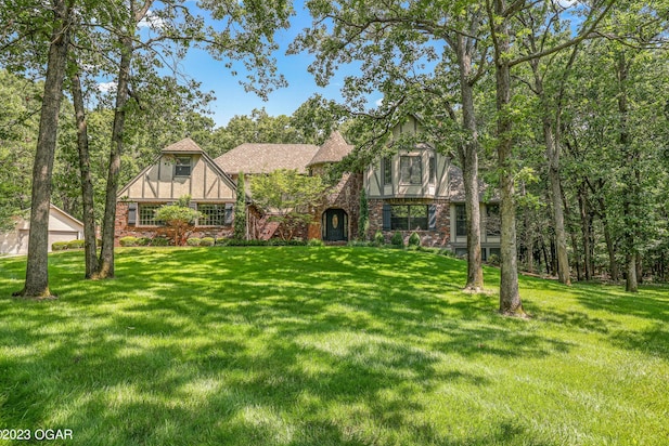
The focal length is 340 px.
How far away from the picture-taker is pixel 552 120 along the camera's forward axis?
15409 millimetres

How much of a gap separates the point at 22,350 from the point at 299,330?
3.25 m

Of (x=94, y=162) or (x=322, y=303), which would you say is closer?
(x=322, y=303)

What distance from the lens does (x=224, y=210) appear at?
855 inches

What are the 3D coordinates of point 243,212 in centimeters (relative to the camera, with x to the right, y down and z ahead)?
(-572, -64, 2112)

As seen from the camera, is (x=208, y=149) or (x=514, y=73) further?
(x=208, y=149)

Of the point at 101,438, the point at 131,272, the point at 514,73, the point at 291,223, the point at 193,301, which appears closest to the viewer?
the point at 101,438

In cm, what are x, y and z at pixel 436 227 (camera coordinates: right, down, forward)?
(677, 33, 2216)

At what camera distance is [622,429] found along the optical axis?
275 centimetres

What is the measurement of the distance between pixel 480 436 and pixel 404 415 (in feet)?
1.92

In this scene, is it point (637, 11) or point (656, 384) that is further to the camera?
point (637, 11)

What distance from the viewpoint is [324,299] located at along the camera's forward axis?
24.8ft

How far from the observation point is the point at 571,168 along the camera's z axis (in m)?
14.4

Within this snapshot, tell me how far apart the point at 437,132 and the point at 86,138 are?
10.1 m

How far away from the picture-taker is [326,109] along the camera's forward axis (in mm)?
11406

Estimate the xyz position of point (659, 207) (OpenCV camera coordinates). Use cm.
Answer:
(1360, -65, 1386)

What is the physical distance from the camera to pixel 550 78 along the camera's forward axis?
14.5m

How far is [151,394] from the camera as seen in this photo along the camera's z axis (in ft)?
9.75

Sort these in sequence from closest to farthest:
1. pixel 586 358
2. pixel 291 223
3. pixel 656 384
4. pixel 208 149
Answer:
pixel 656 384 → pixel 586 358 → pixel 291 223 → pixel 208 149

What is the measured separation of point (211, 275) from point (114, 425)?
826 centimetres

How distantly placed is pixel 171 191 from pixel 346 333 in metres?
20.4

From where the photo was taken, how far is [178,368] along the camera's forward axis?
3519 millimetres

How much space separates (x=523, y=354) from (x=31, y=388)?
218 inches
